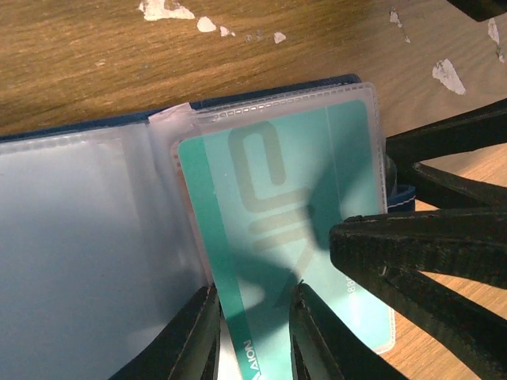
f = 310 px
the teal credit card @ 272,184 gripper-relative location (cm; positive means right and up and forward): [0, 4, 1]
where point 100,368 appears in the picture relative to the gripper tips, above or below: below
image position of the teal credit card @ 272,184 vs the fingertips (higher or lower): higher
